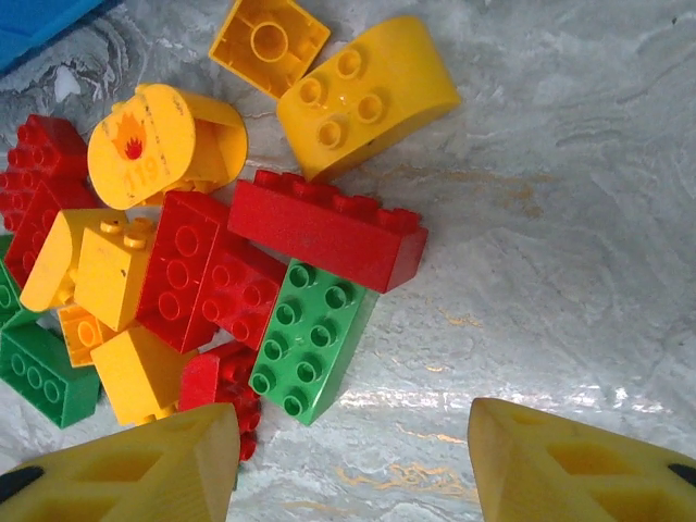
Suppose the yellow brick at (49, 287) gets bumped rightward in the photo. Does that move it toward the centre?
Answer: Yes.
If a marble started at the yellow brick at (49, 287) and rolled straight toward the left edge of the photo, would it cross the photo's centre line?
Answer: No.
